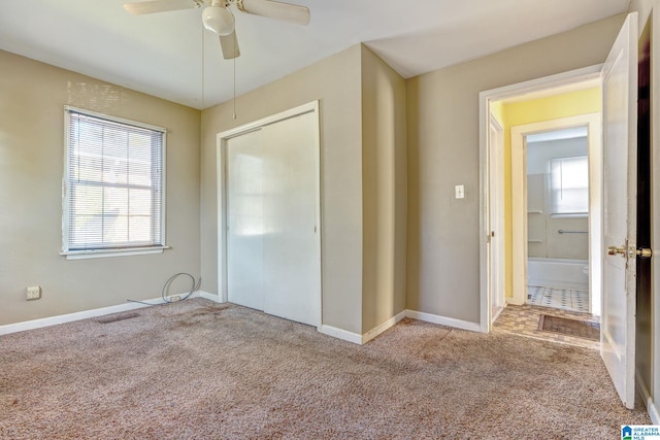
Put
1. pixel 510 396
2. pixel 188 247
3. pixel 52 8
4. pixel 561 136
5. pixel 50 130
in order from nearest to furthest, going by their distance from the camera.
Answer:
pixel 510 396 < pixel 52 8 < pixel 50 130 < pixel 188 247 < pixel 561 136

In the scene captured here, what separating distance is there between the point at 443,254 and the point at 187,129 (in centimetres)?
361

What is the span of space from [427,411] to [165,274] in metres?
3.47

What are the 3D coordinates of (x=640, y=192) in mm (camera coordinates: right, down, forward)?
(1906, -171, 1887)

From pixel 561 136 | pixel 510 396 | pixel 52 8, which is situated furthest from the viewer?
pixel 561 136

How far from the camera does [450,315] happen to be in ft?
9.76

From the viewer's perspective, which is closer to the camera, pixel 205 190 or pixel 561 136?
pixel 205 190

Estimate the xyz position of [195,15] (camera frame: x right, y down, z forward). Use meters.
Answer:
(-1.00, -1.51, 2.28)

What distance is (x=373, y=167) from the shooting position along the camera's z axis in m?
2.73

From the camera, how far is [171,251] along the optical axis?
398cm

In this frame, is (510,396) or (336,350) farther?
(336,350)

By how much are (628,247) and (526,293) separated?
2.45m

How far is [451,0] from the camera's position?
212 cm

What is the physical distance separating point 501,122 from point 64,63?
4.67 m

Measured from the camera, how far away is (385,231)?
2.88m

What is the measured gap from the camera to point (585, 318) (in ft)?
10.4

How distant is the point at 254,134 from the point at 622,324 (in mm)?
3578

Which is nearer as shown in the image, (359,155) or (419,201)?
(359,155)

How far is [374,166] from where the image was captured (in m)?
2.74

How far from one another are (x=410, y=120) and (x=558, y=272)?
3.79 m

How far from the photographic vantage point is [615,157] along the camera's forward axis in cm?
188

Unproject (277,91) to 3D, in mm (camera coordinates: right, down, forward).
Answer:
(-557, -1378, 3291)

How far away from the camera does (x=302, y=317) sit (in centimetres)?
308
